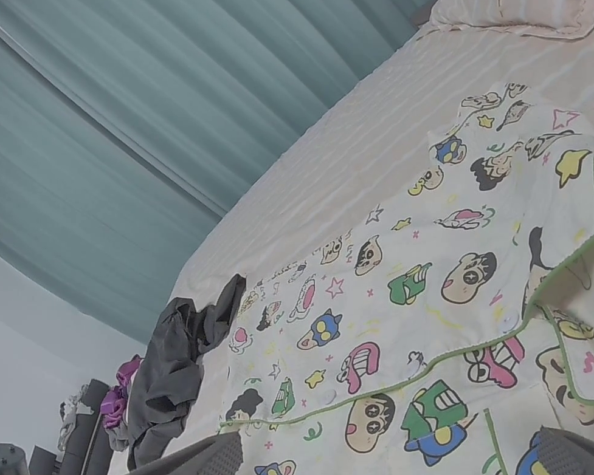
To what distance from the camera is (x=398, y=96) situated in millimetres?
650

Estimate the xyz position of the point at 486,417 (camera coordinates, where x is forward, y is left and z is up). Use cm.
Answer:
(13.7, -10.4, -10.2)

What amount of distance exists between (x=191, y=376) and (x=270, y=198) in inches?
22.79

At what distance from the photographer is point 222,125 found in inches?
63.97

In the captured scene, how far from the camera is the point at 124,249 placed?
2.10 meters

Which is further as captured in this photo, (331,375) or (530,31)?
(530,31)

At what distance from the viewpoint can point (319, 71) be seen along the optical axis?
57.00 inches

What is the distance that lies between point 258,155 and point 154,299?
4.578 ft

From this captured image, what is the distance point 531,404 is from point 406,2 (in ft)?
5.65

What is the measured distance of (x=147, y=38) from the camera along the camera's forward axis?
139.9cm

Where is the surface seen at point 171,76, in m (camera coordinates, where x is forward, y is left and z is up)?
(1.498, 0.645, 0.787)

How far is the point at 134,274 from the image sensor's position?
7.272 ft

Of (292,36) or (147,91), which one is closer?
(292,36)

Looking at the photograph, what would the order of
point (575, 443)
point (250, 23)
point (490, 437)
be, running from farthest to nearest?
point (250, 23), point (490, 437), point (575, 443)

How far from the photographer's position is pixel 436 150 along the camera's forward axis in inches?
13.45

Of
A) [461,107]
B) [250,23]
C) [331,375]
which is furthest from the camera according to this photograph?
[250,23]

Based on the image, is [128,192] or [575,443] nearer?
[575,443]

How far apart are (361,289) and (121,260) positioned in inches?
88.77

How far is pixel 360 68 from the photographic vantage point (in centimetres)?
141.8

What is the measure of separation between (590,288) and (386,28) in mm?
1610

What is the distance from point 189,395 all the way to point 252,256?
1.051ft

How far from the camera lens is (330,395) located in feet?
0.79

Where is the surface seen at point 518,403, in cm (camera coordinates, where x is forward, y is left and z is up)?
(12.6, -11.7, -9.0)
